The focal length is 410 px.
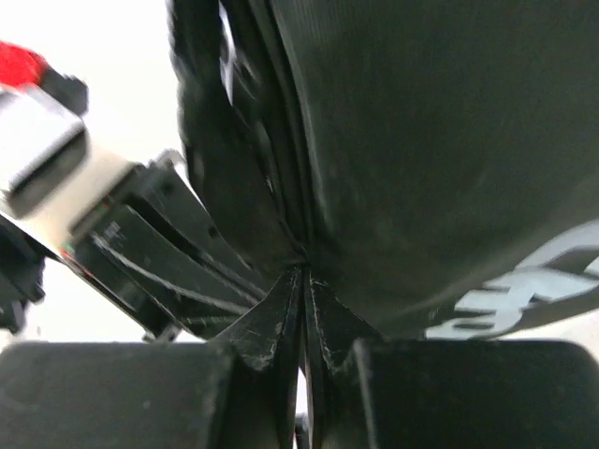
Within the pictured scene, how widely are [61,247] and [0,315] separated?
0.140m

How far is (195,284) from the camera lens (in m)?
0.204

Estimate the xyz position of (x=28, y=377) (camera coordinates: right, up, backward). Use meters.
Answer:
(-0.021, -0.012, -0.032)

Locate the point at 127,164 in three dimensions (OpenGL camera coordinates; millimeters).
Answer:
(-86, 30, -206)

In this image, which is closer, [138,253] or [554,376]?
[554,376]

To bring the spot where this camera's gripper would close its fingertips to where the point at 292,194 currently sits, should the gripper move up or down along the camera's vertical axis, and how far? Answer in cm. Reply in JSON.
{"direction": "up", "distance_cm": 2.9}

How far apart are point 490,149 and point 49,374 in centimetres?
13.9

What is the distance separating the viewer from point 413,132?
0.132 m

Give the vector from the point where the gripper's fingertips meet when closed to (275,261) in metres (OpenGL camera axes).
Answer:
(-0.010, 0.004, -0.009)

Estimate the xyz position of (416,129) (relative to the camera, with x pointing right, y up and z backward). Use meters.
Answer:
(0.038, 0.031, -0.132)

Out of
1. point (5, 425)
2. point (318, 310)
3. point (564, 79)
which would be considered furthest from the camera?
point (564, 79)

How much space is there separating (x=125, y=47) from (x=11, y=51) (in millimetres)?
546

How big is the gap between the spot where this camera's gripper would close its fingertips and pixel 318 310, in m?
0.052

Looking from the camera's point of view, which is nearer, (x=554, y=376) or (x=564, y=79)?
(x=554, y=376)

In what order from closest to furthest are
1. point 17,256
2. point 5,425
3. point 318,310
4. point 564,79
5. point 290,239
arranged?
point 5,425 < point 318,310 < point 564,79 < point 290,239 < point 17,256

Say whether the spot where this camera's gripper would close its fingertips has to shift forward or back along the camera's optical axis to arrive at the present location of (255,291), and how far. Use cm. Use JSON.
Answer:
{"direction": "forward", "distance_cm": 5.4}

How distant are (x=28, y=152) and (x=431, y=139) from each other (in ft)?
0.503

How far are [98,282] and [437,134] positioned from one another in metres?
0.169

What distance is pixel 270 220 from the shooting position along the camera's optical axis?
0.489 feet

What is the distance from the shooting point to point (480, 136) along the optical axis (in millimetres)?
133

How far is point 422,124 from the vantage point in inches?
5.14

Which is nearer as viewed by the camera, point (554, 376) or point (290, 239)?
point (554, 376)

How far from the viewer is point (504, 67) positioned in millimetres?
117

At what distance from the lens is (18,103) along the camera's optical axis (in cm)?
15.8

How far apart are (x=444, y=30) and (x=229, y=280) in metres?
0.146

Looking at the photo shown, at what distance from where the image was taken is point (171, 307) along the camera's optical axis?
0.221 metres

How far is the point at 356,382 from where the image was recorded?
0.033 m
